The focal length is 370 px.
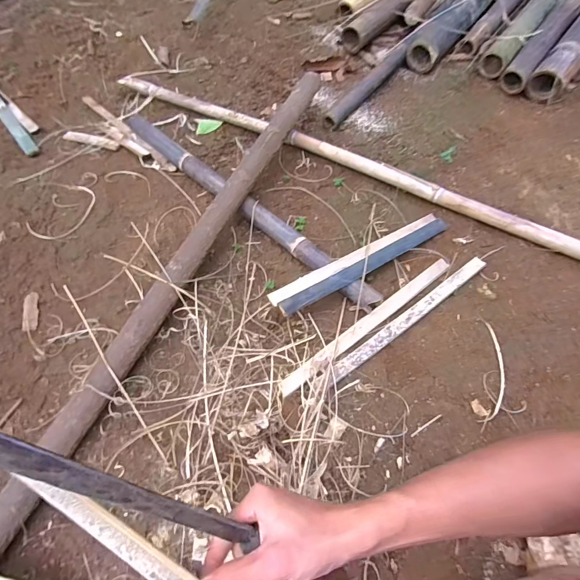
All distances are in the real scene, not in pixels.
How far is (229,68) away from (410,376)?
1.000 metres

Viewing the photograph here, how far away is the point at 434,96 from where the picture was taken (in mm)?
1022

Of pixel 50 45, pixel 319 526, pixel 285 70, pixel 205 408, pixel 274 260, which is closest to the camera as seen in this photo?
pixel 319 526

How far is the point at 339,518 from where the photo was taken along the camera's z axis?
0.312 m

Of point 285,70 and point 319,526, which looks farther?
point 285,70

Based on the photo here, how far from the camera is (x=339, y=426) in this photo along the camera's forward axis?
2.109 ft

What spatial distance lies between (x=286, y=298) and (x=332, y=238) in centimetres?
22.6

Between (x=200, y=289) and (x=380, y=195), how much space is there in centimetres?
47.0

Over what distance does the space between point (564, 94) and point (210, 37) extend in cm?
104.6

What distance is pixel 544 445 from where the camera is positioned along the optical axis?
12.69 inches

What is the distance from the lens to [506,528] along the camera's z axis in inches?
11.86

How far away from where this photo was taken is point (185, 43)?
118.7 cm

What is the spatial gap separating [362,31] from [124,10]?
0.851 m

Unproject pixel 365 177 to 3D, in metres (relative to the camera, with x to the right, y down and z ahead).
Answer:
(0.185, -0.276, 0.911)

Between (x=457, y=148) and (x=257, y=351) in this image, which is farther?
(x=457, y=148)

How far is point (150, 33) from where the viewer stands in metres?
1.224

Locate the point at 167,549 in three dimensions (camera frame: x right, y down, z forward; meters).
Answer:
(-0.187, 0.395, 0.568)

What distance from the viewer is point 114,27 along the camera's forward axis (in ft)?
4.112

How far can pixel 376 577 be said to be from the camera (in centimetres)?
53.9

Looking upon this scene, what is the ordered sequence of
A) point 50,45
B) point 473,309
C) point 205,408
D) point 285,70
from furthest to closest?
point 50,45, point 285,70, point 473,309, point 205,408

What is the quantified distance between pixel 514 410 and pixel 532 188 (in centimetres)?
53.3

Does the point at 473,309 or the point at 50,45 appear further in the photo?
the point at 50,45

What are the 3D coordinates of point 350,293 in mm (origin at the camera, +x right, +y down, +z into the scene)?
(122, 8, 751)
